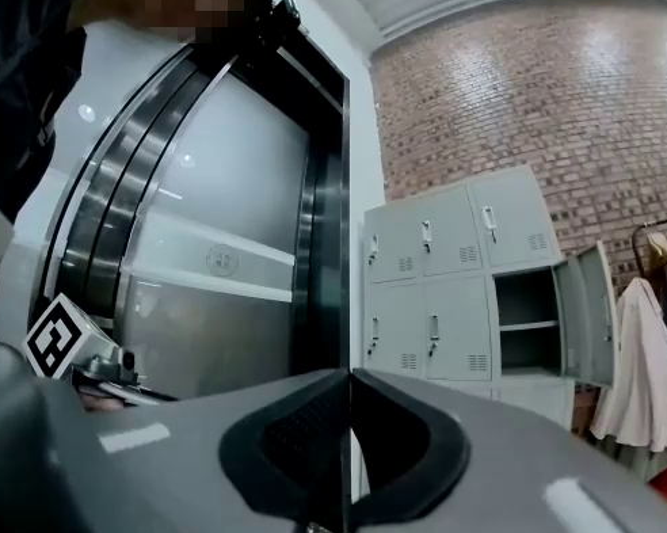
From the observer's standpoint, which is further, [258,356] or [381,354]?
[381,354]

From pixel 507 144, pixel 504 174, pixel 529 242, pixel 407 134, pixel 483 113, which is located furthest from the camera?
pixel 407 134

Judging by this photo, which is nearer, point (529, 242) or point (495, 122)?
point (529, 242)

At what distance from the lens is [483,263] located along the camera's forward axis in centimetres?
71.4

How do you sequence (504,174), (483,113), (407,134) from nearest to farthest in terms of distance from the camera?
(504,174)
(483,113)
(407,134)

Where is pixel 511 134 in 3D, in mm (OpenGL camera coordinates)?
(1283, 974, -1017)

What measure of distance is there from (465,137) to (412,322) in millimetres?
1501

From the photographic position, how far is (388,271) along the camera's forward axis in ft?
3.28

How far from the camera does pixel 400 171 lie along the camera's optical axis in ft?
5.22

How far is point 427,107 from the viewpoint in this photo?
1555 millimetres

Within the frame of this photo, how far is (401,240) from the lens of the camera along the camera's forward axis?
991 millimetres

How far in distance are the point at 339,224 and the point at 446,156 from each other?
1.10m

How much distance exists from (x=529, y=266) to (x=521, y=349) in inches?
19.82

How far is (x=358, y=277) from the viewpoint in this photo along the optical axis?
109.5 centimetres

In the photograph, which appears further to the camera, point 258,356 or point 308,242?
point 308,242

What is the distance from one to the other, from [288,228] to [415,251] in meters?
0.66

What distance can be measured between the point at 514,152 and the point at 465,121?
0.53 meters

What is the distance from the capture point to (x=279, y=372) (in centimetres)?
86.6

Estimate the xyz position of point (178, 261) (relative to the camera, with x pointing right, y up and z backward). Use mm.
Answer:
(-563, 18, -656)

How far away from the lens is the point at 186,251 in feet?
2.24

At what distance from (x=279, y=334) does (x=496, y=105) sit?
7.511 feet

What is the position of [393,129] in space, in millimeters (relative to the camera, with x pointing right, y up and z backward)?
(579, 1371, -1756)

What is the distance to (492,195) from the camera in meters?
0.73
